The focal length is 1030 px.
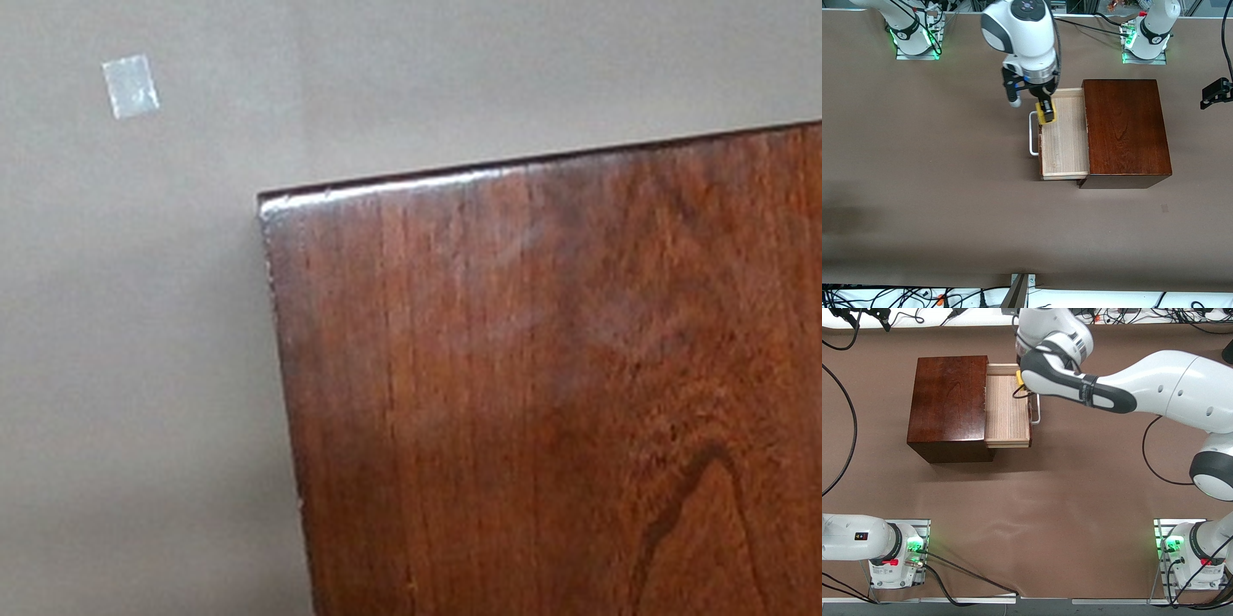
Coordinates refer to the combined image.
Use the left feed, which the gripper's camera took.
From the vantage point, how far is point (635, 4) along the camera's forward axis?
59.4 centimetres

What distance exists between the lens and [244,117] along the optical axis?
1.847 ft

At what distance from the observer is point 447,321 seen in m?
0.374

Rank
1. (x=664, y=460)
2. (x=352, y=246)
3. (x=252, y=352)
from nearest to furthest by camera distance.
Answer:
(x=352, y=246) < (x=664, y=460) < (x=252, y=352)

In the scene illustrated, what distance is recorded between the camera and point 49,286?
0.550 meters

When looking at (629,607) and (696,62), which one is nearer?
(629,607)

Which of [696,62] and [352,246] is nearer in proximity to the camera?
[352,246]

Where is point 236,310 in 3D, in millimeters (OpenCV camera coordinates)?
(-98, 2, 567)

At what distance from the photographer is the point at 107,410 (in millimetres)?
559

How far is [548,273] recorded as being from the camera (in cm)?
37.9

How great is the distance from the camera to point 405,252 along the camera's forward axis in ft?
1.215

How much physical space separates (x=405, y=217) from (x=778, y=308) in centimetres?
14.2

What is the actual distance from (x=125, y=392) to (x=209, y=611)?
0.137 meters

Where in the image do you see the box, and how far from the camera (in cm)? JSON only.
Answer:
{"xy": [637, 553], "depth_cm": 39.2}

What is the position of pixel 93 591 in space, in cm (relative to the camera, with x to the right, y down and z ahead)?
(-18.2, 16.2, 56.1)

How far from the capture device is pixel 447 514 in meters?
0.378

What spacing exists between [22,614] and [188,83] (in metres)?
0.313

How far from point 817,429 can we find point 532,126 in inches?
9.99
